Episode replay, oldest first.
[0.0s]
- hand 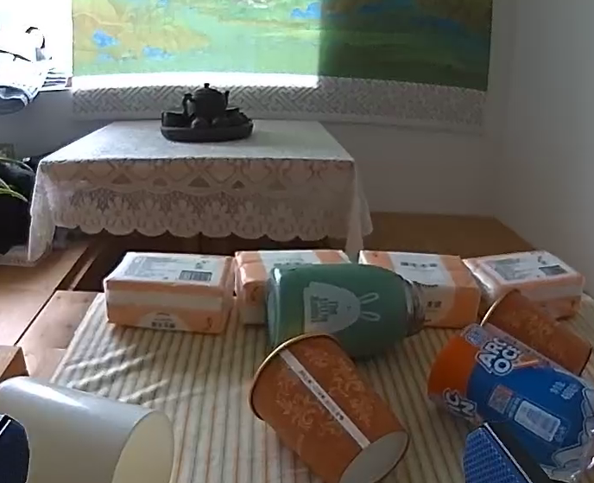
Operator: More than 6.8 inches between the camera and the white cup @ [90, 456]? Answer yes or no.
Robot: yes
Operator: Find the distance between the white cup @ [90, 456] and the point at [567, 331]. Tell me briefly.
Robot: Roughly 14 inches.
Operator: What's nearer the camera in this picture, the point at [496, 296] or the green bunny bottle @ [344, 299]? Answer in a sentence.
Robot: It's the green bunny bottle @ [344, 299].
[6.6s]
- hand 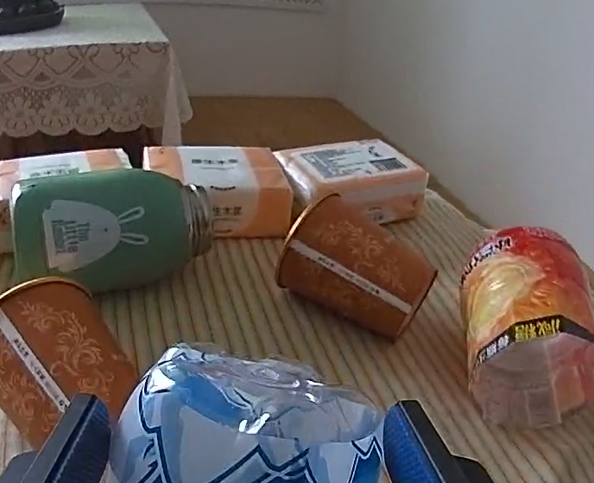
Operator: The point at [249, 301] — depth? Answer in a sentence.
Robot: I'd say 14 inches.
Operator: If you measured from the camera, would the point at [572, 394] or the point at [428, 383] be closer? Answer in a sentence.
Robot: The point at [572, 394] is nearer.
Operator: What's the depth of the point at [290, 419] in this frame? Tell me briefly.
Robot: Looks like 4 inches.
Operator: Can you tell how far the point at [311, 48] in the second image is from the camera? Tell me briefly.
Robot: Somewhere near 70 inches.
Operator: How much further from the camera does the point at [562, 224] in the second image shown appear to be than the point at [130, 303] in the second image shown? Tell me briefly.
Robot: Approximately 28 inches.
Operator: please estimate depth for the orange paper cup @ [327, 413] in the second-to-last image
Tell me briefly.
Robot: 11 inches.
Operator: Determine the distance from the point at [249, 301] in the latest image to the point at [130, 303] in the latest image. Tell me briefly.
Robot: Around 3 inches.
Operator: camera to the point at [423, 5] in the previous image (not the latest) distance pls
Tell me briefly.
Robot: Estimated at 66 inches.
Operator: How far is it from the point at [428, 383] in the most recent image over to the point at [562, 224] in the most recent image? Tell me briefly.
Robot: Straight line: 34 inches.
